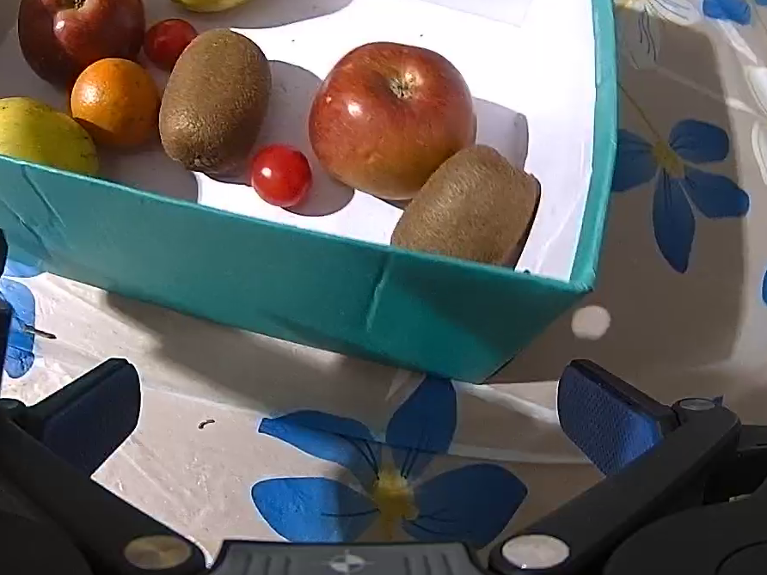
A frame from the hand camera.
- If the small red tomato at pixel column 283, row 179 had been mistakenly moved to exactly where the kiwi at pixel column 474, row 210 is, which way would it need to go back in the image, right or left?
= left
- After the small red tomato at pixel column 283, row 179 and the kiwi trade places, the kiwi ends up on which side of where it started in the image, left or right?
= left
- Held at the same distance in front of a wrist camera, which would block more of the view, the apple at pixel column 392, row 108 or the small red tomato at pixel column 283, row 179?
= the apple
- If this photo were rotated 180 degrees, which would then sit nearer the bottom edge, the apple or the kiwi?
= the apple
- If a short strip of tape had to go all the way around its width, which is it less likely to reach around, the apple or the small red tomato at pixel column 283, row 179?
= the apple
